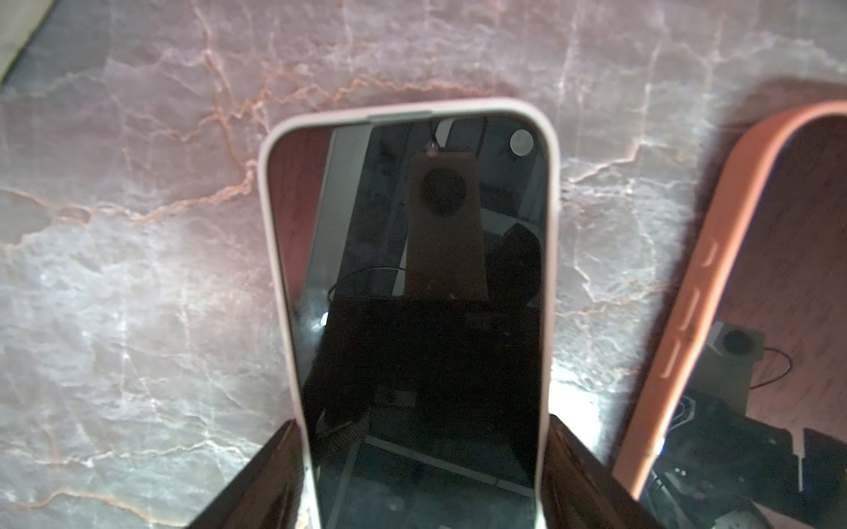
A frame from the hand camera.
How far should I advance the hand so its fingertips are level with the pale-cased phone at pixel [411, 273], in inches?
0.4
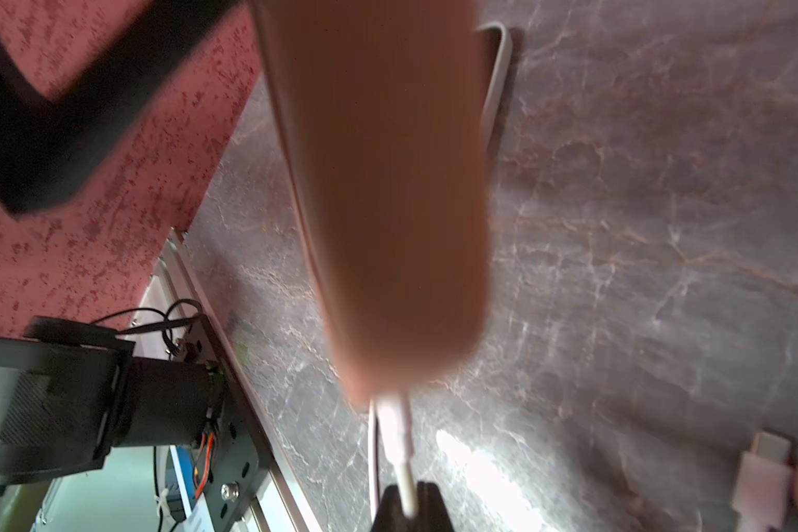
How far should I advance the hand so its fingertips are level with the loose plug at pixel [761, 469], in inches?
0.4
